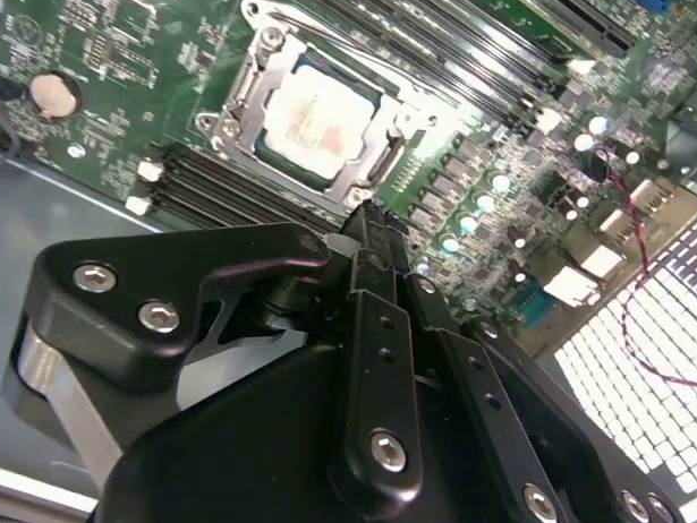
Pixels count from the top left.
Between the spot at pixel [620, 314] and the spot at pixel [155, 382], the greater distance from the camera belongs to the spot at pixel [620, 314].
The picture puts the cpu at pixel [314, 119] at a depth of 205 mm.
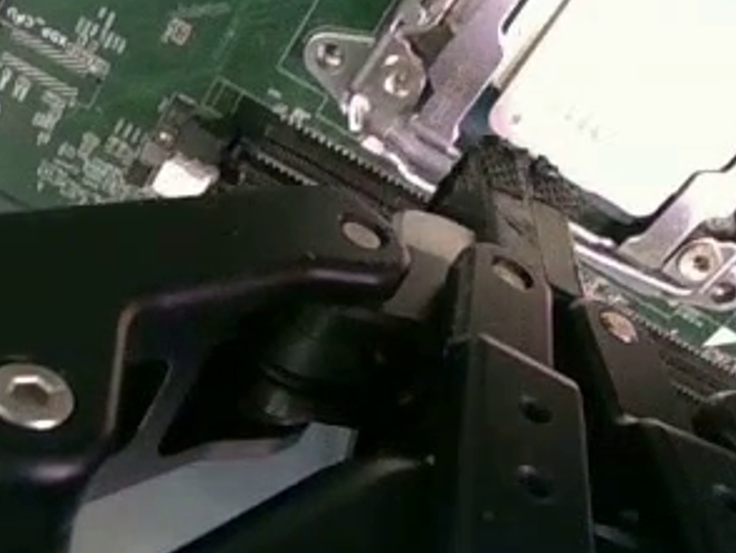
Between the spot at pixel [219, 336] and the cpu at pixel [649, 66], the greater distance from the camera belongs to the cpu at pixel [649, 66].
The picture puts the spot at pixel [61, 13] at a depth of 182 mm.
